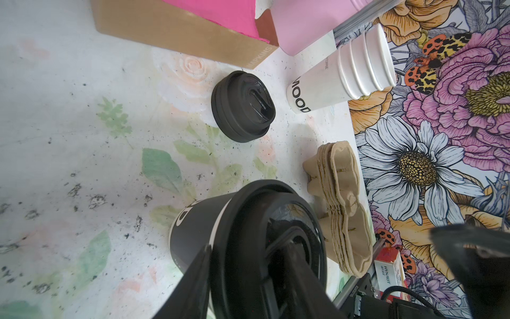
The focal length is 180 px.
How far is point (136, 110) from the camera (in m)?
0.174
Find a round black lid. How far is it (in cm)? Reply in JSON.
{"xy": [241, 102], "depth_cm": 21.4}
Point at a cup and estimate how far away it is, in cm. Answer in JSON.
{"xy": [356, 71], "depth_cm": 26.1}
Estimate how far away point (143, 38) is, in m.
0.182
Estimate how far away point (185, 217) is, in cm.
15.8
